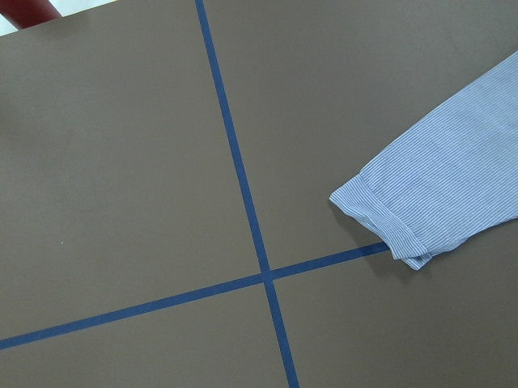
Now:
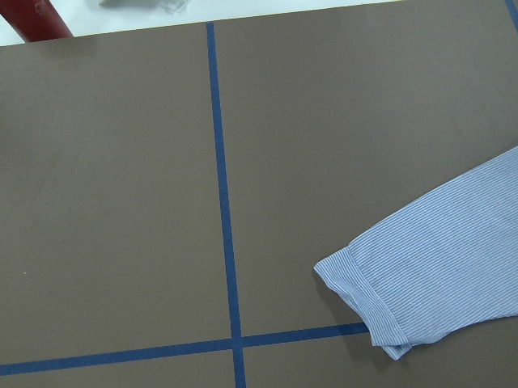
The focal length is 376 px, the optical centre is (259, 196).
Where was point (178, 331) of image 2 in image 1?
[211, 274]
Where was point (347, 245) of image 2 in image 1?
[358, 172]
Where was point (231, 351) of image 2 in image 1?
[262, 284]
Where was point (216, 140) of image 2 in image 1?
[218, 93]
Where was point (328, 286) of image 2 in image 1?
[345, 213]
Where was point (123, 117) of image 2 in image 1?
[126, 85]
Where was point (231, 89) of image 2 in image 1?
[225, 41]
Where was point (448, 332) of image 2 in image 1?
[466, 238]
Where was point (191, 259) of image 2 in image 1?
[212, 208]
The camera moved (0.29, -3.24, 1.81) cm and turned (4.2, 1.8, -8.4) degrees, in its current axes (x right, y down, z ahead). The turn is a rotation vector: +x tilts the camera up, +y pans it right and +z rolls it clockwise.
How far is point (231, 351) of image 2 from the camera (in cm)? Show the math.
In image 1: (262, 284)
Lens distortion: small
Corrected for the turn = (262, 284) rotated by (-4.2, -1.8, 8.4) degrees = (235, 312)
Disparity in y = 312 − 351 = -39 px
Pixels from centre = 312 − 196 = 116 px
Depth = (focal length × move down − pixels from centre × move ahead) / disparity = (376 × (-3.24) − 116 × 1.81) / (-39) = (-1218.24 − 209.96) / (-39) = -1428.2 / (-39) = 36.6 cm
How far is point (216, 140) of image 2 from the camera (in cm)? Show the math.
In image 1: (218, 93)
Lens distortion: small
Corrected for the turn = (218, 93) rotated by (-4.2, -1.8, 8.4) degrees = (220, 116)
Disparity in y = 116 − 140 = -24 px
Pixels from centre = 116 − 196 = -80 px
Depth = (focal length × move down − pixels from centre × move ahead) / disparity = (376 × (-3.24) − (-80) × 1.81) / (-24) = (-1218.24 − (-144.8)) / (-24) = -1073.44 / (-24) = 44.7 cm
